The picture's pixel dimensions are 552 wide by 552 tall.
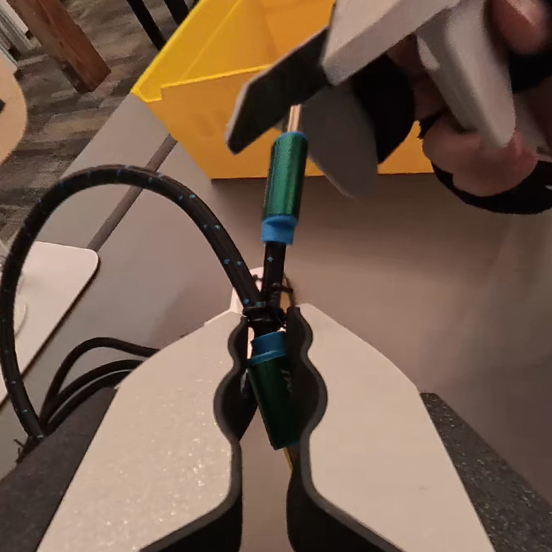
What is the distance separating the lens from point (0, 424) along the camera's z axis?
0.364 m

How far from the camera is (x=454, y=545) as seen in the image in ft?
0.197

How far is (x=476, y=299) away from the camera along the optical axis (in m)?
0.267

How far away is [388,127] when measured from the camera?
7.74 inches

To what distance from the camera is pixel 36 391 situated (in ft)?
1.224

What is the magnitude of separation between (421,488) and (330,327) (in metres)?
0.052

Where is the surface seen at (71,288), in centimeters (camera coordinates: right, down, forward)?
(-19.8, 1.7, 44.0)

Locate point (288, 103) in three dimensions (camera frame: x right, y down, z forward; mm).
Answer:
(4, -56, 164)

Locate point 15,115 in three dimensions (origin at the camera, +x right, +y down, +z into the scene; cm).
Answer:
(-20.7, -12.1, 38.2)

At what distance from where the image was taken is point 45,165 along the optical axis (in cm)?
264.7

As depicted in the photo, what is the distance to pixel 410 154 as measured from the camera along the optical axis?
33.8 centimetres

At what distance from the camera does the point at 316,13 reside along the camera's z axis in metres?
0.499

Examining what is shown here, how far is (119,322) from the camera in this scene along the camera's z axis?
1.264 feet
